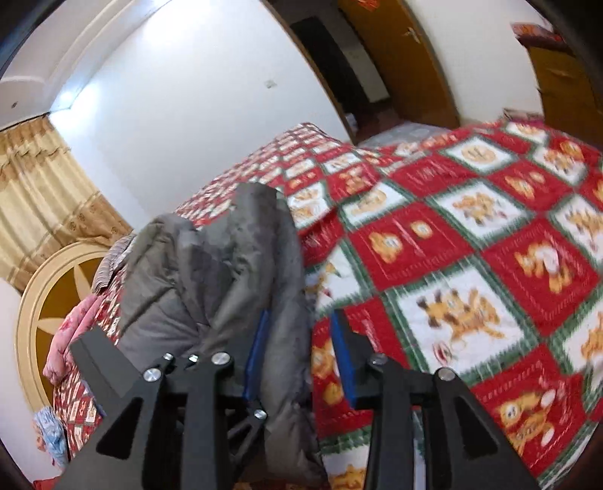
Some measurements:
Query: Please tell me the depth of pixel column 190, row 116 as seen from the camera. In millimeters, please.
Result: The depth is 1765mm.
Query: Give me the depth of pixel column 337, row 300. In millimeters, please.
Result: About 201mm.
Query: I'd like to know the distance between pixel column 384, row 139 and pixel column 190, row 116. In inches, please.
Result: About 77.2in apart.
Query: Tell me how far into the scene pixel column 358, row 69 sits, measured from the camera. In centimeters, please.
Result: Roughly 276.7cm from the viewpoint.
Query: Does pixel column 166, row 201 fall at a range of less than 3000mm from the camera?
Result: yes
